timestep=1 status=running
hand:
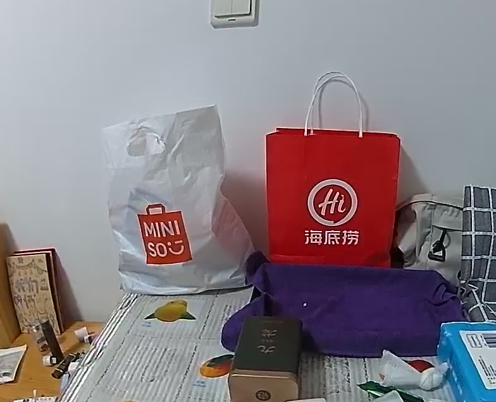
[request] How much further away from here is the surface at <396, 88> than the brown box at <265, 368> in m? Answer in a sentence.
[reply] Behind the brown box at <265, 368>, at a greater camera distance, sits the surface at <396, 88>, by 0.304 m.
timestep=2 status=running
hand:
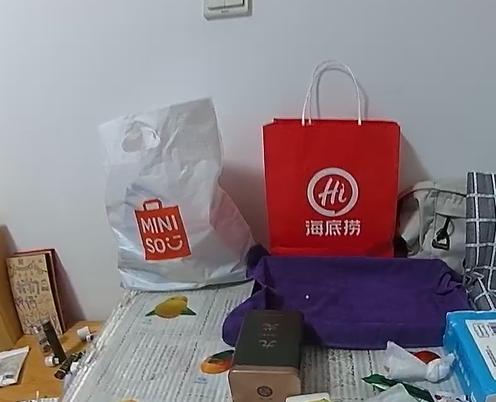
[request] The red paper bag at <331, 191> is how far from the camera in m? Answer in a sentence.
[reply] Measured from the camera, the red paper bag at <331, 191> is 0.649 m away.
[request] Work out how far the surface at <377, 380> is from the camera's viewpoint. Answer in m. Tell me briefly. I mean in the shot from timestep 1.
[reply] The scene depth at the surface at <377, 380> is 0.444 m.
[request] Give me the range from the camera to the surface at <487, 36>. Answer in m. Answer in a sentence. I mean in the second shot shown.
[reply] Looking through the camera, the surface at <487, 36> is about 0.631 m away.
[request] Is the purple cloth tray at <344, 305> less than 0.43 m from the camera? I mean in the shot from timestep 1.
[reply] No
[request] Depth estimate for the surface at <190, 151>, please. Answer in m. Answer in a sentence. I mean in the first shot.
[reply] Relative to the camera, the surface at <190, 151> sits at a depth of 0.594 m.
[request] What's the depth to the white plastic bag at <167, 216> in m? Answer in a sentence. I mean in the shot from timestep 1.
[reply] Along the camera's viewing axis, the white plastic bag at <167, 216> is 0.614 m out.
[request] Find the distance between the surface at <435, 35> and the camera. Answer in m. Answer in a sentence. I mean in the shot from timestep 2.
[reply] As far as I can tell, the surface at <435, 35> is 0.652 m from the camera.
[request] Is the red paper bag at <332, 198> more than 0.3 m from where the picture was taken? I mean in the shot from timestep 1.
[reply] Yes
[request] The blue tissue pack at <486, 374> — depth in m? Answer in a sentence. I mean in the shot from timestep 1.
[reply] Relative to the camera, the blue tissue pack at <486, 374> sits at a depth of 0.353 m.
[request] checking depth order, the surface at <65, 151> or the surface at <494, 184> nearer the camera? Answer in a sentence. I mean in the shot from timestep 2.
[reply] When the surface at <65, 151> and the surface at <494, 184> are compared by distance to the camera, the closer is the surface at <494, 184>.
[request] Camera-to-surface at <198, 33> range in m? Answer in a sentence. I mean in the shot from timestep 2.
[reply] The distance from the camera to the surface at <198, 33> is 0.716 m.
